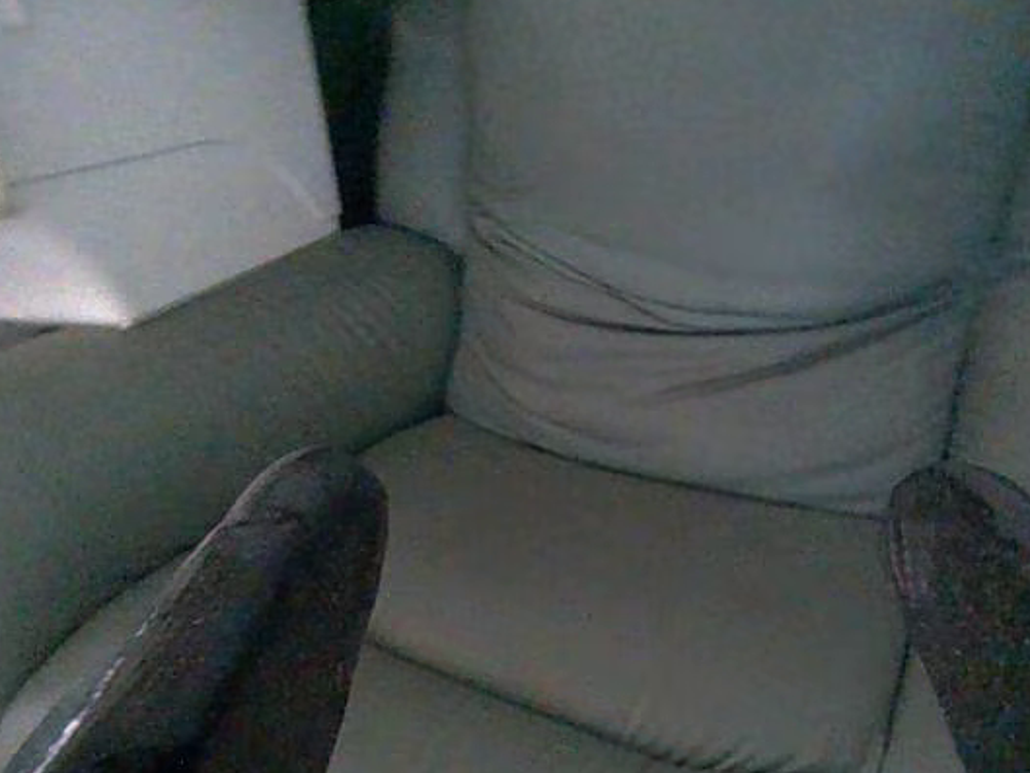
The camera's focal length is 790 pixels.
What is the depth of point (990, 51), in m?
0.541
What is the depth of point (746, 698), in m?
0.487
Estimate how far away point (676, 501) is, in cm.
64.7
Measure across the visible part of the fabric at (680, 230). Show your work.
True size ≈ 44.3 cm
Edge pixels: (470, 220), (987, 245)
Size in pixels = √((987 − 470)² + (245 − 220)²) = 518 px
